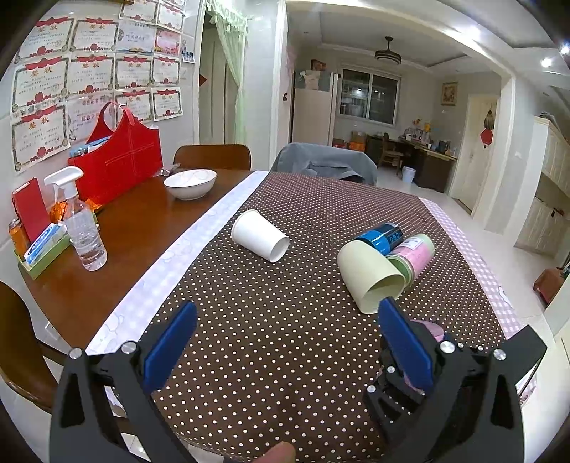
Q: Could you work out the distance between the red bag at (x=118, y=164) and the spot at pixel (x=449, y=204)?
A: 4064 mm
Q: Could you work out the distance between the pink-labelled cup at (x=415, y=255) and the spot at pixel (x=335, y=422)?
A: 282 mm
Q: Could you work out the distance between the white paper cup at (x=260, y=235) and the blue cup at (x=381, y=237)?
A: 212 mm
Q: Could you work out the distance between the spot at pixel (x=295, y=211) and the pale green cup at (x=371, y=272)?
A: 320 mm
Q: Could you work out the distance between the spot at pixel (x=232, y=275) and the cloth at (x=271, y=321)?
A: 110 mm
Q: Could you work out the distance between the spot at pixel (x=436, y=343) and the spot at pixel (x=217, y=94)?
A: 2583 mm
